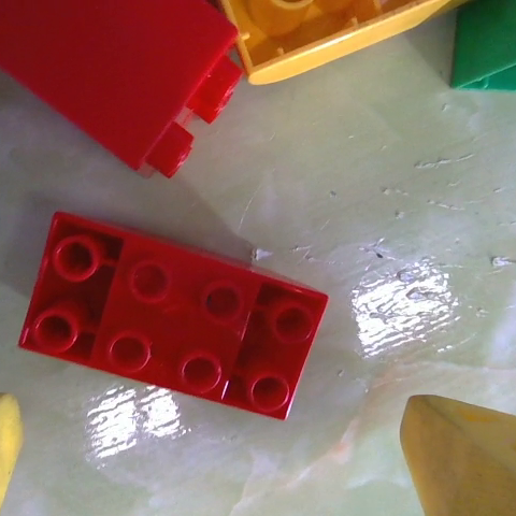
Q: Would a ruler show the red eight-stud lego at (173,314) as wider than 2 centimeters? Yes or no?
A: yes
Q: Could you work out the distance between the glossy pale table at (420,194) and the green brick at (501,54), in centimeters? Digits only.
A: 3.5
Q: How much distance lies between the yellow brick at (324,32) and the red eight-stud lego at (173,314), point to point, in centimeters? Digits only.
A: 6.8
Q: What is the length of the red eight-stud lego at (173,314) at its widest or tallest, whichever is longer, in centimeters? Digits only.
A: 6.3
